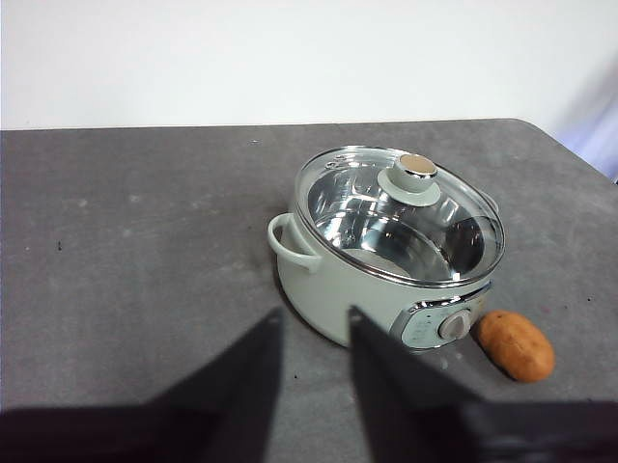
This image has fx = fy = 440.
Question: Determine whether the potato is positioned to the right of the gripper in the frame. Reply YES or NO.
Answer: YES

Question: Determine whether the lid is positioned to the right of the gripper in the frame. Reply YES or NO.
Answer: YES

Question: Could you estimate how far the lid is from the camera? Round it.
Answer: 57 cm

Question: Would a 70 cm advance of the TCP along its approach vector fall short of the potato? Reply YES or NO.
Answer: NO

